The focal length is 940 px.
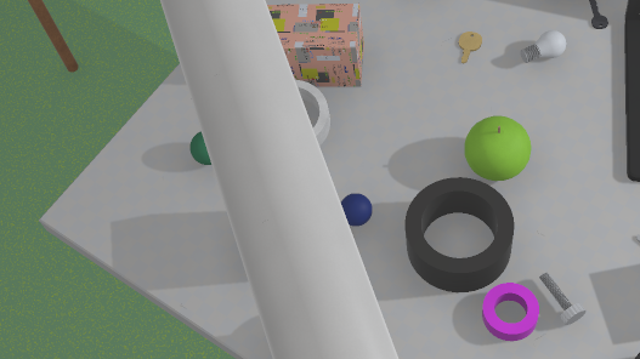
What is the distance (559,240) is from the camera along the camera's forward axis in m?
0.98

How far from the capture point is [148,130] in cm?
111.0

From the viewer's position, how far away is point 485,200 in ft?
3.15

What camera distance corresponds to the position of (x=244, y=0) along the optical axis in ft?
1.46

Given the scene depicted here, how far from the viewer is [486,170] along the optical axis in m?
0.98

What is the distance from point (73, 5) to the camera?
7.706 ft

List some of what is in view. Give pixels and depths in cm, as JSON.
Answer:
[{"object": "bolt", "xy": [568, 309], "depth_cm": 91.7}, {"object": "box", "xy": [322, 41], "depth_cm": 105.0}]

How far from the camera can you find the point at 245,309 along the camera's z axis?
0.98m
